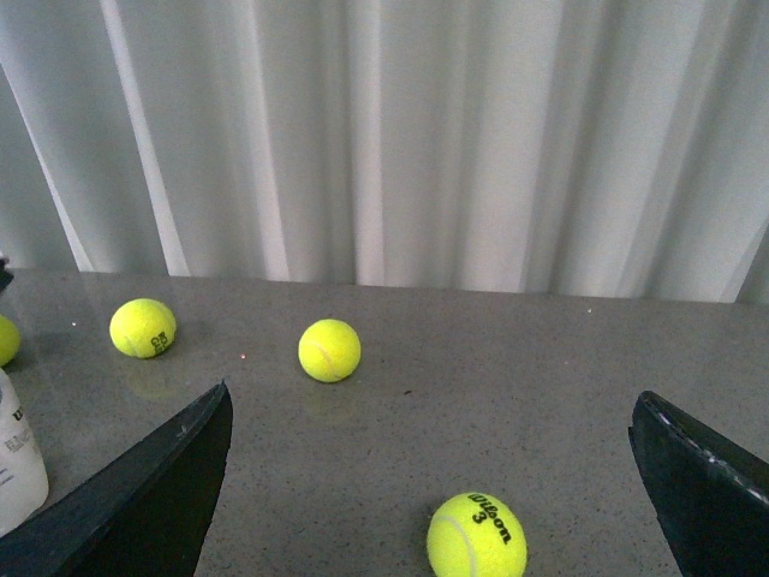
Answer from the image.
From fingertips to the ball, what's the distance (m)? 0.244
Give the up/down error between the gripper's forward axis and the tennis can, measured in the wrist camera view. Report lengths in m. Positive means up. -0.220
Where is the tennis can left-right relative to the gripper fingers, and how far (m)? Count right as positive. -0.286
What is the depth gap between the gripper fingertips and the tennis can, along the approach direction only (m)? 0.170
